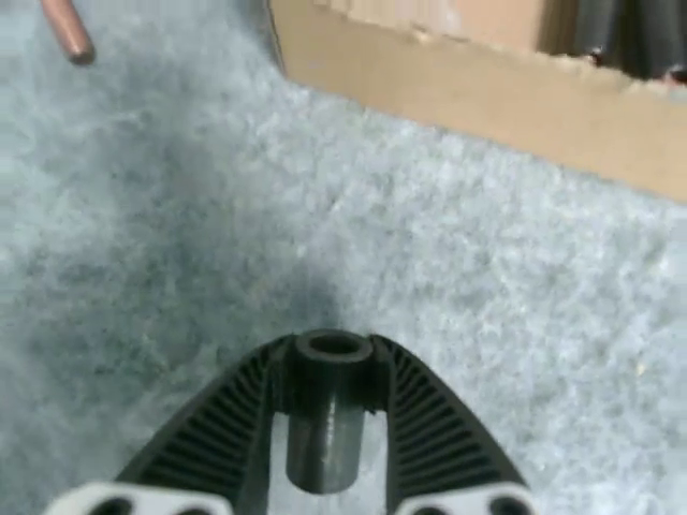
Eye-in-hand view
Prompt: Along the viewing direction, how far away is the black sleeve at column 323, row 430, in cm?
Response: 11.2 centimetres or so.

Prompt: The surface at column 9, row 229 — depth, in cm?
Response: Roughly 15.8 centimetres from the viewpoint.

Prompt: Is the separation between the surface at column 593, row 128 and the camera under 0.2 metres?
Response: yes

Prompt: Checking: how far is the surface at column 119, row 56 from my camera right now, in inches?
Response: Around 6.9 inches.

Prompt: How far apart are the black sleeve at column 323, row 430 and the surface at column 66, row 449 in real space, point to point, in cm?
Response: Estimated: 8.4 centimetres.

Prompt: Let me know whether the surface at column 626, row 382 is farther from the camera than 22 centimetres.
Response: no

